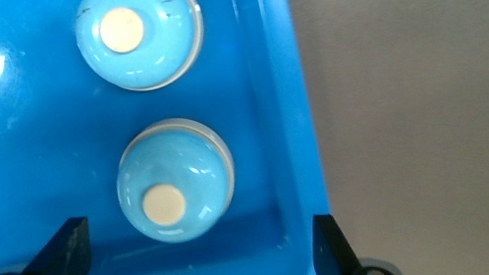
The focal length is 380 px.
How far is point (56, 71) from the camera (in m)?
0.216
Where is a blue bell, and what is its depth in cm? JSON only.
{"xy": [174, 181], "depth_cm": 18.4}
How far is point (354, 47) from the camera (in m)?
0.210
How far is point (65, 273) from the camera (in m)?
0.126
